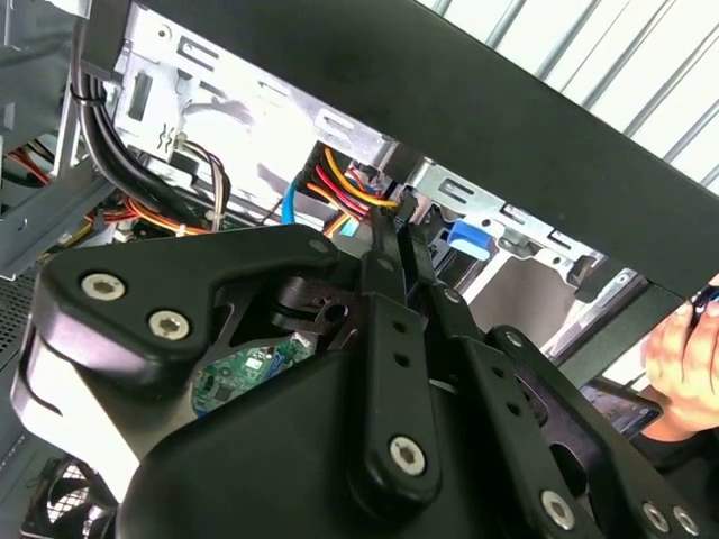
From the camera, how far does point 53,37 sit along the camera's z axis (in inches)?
6.13

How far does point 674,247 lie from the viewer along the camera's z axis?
15.7 cm

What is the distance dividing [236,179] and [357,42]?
0.23m

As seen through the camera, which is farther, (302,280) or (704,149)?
(704,149)

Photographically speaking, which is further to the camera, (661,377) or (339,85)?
(661,377)

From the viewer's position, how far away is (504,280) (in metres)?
0.28

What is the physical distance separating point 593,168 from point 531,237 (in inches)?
1.22

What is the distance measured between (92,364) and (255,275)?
35 millimetres

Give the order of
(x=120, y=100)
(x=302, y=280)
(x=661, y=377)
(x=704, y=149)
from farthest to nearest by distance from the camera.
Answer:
(x=661, y=377) → (x=704, y=149) → (x=120, y=100) → (x=302, y=280)

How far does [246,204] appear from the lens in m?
0.34

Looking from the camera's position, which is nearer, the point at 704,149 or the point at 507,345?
the point at 507,345

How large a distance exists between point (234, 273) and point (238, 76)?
7.2 cm

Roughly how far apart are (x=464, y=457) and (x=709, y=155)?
355mm

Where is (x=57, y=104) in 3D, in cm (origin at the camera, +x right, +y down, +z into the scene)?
(-19.3, -10.4, 28.2)

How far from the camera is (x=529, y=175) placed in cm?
14.4

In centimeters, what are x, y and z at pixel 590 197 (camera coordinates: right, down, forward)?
(7.7, -2.3, 14.7)

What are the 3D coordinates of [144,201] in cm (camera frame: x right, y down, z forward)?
(-10.9, -3.3, 22.5)

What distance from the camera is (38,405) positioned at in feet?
0.25

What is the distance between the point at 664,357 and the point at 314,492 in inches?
17.42

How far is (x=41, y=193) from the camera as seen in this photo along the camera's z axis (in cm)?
19.8

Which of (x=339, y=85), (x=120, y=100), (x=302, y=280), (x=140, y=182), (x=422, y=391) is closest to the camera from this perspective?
(x=422, y=391)

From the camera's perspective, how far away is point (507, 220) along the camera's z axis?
0.517 feet

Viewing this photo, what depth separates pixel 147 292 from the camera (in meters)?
0.07
